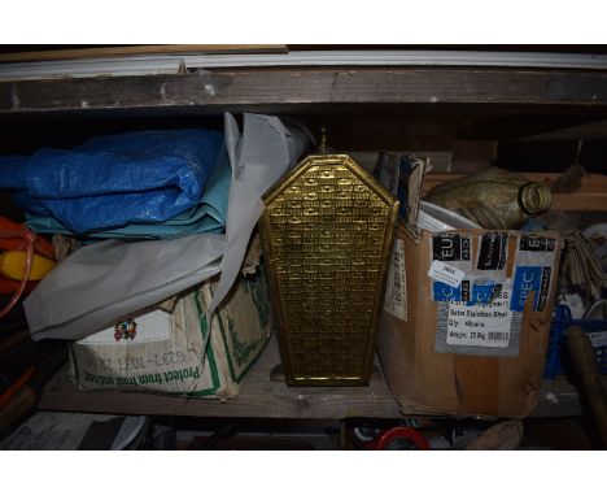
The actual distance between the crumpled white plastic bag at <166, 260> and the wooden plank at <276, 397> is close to 310 mm.
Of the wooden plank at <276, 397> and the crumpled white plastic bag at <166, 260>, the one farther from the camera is the wooden plank.
